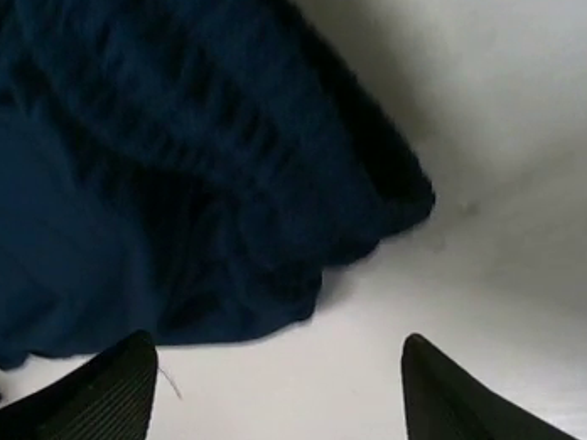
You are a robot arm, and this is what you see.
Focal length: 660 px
Query: Determine how far the end effector tips are from the gathered waistband at (221,108). [inches] A rough figure will do. Tell me briefly.
Result: The straight-line distance between the gripper tips and the gathered waistband at (221,108) is 2 inches.
